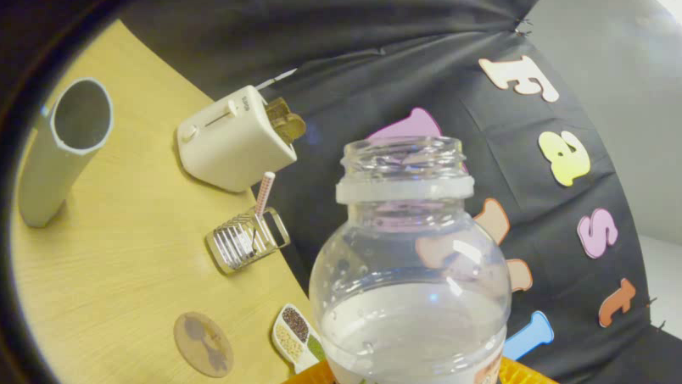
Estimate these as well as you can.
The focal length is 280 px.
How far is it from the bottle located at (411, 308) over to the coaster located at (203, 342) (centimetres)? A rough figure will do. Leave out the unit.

28

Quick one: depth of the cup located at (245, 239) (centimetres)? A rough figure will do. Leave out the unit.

39

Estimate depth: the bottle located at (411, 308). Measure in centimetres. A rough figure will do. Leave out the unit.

7

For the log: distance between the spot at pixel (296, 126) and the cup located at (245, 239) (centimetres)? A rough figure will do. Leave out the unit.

26

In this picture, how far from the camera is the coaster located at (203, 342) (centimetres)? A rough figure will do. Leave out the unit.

23

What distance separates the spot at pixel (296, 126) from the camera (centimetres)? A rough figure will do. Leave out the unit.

53

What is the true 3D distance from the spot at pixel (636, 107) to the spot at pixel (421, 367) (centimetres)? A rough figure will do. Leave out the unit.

170

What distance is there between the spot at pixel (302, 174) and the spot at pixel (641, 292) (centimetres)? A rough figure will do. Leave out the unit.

157

